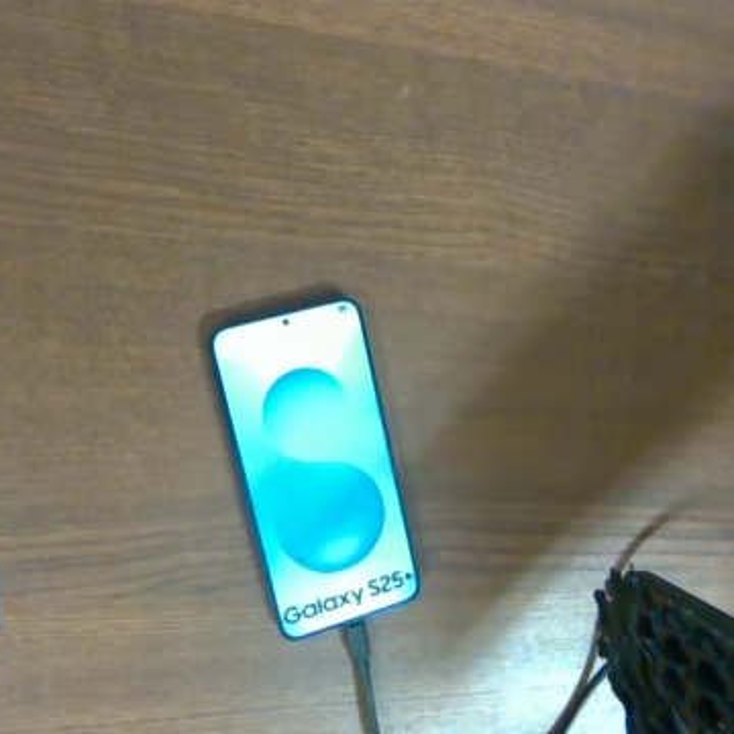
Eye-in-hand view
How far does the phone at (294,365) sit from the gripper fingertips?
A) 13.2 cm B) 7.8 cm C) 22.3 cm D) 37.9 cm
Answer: C)
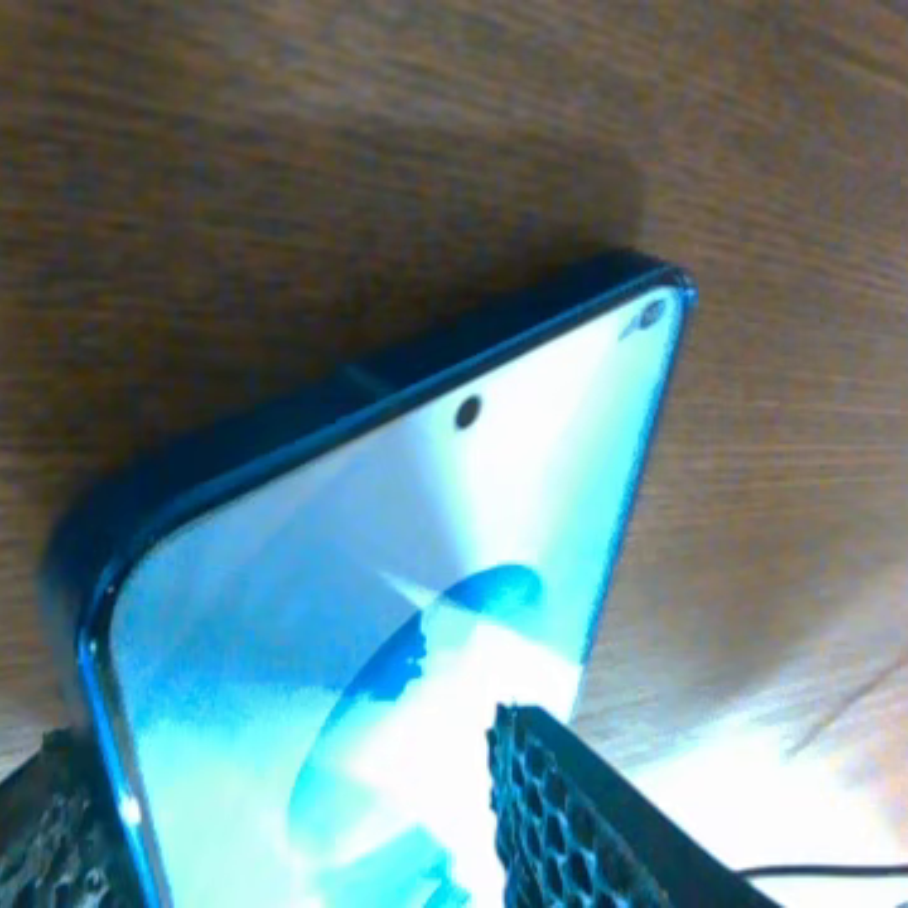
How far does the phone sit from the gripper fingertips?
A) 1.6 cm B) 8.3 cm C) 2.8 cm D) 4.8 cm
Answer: C)
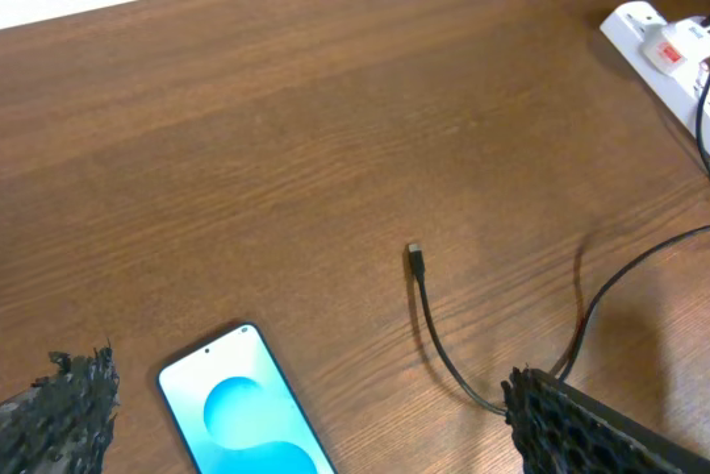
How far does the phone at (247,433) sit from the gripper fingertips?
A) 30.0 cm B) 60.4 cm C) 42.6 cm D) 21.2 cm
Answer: D)
